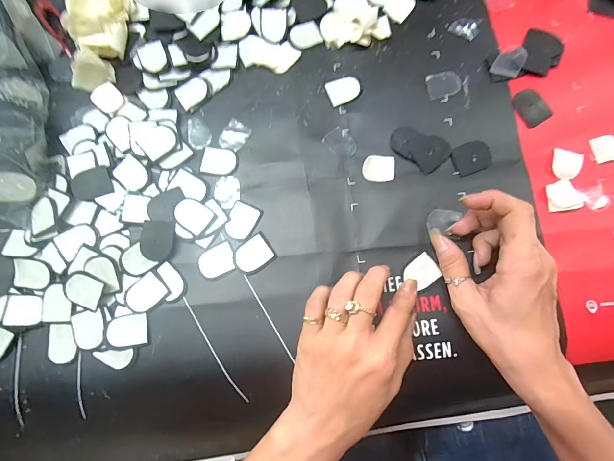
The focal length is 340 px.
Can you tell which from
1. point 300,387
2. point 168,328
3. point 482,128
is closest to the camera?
point 300,387

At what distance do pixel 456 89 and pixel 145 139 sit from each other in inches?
11.38

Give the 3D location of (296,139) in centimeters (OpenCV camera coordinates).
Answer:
(-0.9, -8.3, 31.2)

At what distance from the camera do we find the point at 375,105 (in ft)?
1.039

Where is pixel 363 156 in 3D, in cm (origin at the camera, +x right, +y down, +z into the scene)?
(5.2, -6.7, 30.8)

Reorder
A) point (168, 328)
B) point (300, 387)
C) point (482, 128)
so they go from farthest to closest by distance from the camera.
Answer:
point (482, 128)
point (168, 328)
point (300, 387)

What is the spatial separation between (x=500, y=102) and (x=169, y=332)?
35.8 cm

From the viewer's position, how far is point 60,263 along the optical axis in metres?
0.286

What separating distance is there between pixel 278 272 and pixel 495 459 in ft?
1.088

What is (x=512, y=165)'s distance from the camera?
1.002 feet

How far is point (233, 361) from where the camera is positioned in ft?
0.913

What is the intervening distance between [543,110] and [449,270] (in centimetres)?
18.0

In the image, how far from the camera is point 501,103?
0.314 m

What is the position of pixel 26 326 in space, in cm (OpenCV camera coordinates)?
(-22.9, 7.9, 27.7)

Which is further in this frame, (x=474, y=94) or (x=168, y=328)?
(x=474, y=94)

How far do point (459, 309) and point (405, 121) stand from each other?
0.171 m

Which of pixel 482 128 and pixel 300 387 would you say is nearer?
pixel 300 387

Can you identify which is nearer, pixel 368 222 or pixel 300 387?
pixel 300 387

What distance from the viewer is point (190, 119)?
0.319 m

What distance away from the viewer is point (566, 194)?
0.961 ft

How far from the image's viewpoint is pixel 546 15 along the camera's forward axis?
0.334 metres

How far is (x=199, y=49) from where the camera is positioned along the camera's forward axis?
0.325 m

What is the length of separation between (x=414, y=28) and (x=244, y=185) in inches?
8.91
